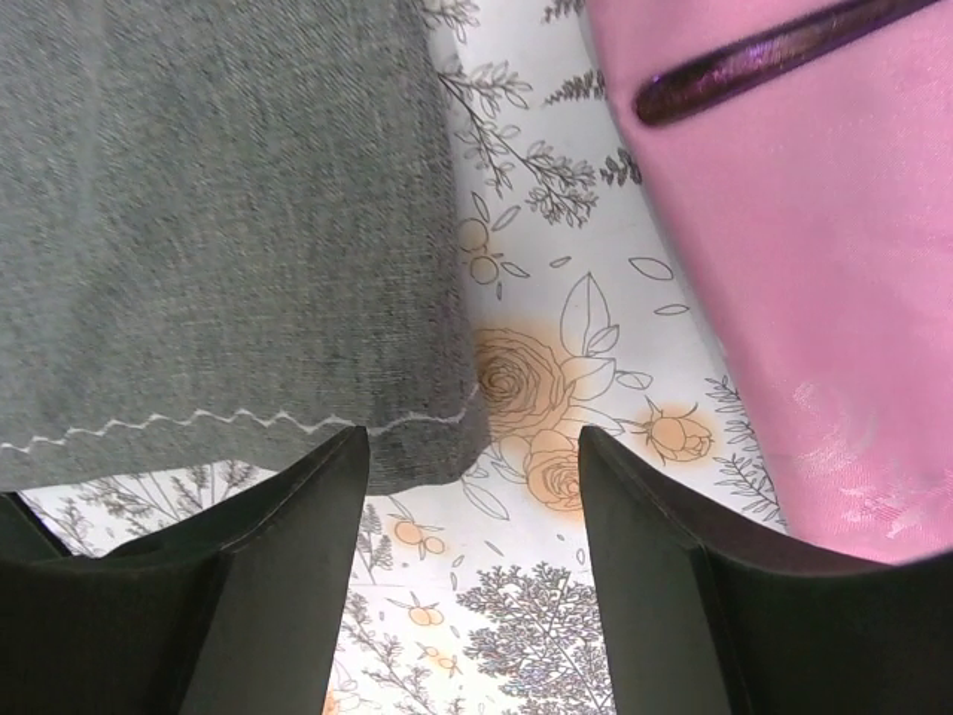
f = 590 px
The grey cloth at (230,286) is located 9 cm from the end effector's fingertips.
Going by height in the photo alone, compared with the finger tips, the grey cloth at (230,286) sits higher.
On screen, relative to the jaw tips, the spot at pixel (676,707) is lower.
